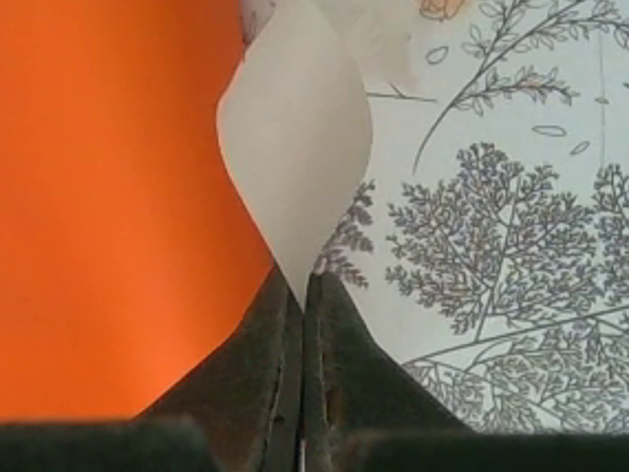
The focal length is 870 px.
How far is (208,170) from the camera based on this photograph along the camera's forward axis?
0.840ft

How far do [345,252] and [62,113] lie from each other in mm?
96

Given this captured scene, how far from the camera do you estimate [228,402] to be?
0.088 m

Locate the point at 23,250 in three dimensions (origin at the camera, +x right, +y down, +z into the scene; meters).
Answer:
(-0.092, 0.004, 0.276)

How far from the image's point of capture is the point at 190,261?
259 mm

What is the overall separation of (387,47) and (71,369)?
145 millimetres

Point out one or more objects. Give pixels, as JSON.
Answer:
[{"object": "ribbon", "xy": [305, 113]}]

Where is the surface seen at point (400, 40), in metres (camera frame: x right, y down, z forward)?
(0.025, -0.058, 0.253)

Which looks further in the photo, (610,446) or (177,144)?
(177,144)

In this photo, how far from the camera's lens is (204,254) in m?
0.260

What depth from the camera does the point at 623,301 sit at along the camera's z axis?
0.247 metres

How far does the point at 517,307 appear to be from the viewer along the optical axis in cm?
25.9

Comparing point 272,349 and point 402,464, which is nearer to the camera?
point 402,464

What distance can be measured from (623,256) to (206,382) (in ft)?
0.590

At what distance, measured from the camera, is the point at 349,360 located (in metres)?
0.101

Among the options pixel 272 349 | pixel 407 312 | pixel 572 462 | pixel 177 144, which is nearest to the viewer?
pixel 572 462

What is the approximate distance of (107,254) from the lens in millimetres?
263

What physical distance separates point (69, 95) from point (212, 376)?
0.566ft
